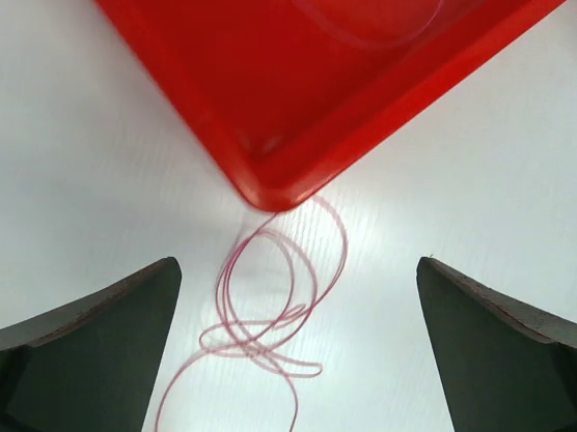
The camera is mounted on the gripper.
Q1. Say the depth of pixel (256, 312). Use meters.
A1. 0.283 m

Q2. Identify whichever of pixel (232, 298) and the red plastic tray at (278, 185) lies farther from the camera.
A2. pixel (232, 298)

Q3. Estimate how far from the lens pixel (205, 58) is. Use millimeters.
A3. 251 mm

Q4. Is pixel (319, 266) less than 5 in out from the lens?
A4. no

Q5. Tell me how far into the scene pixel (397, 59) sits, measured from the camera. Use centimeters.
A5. 27.5 cm

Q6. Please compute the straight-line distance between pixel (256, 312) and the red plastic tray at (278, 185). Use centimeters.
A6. 12.1 cm

